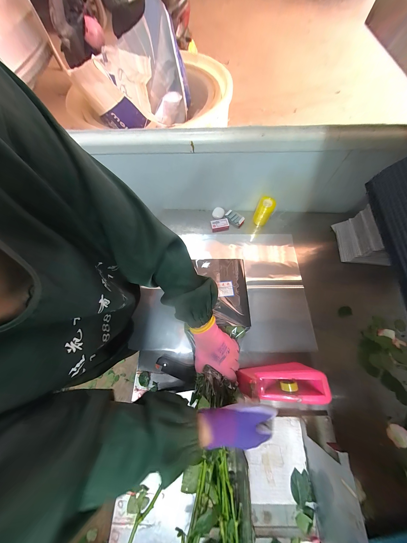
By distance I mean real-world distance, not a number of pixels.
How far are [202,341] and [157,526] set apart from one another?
42.6cm

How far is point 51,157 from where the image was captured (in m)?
0.16

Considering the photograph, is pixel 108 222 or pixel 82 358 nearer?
pixel 108 222

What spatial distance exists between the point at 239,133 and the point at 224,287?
15.86 inches

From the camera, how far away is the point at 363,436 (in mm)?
458

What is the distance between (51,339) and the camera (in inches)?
8.41

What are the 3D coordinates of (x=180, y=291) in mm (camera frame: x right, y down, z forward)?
(-44, 38, 335)

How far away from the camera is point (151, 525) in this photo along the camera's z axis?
15.51 inches

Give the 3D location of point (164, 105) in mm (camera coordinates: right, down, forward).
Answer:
(-159, -681, 719)

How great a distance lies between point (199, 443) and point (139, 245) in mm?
308

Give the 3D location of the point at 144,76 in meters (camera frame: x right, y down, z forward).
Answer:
(-0.213, -0.698, 0.626)

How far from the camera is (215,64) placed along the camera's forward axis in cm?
76.2

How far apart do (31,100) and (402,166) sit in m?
0.34

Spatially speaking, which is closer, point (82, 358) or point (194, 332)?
point (82, 358)

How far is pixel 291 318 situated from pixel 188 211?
0.55 metres

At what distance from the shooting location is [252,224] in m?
0.72

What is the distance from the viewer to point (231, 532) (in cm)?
35.8

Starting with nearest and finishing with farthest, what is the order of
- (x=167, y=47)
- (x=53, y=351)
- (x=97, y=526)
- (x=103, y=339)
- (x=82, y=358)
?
(x=53, y=351) → (x=82, y=358) → (x=103, y=339) → (x=167, y=47) → (x=97, y=526)

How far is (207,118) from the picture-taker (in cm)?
69.8

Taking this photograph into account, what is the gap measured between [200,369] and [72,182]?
419 millimetres

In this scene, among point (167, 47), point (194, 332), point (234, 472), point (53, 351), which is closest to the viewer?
point (53, 351)

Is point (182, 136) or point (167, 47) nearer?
point (182, 136)

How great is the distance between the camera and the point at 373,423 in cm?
46.7
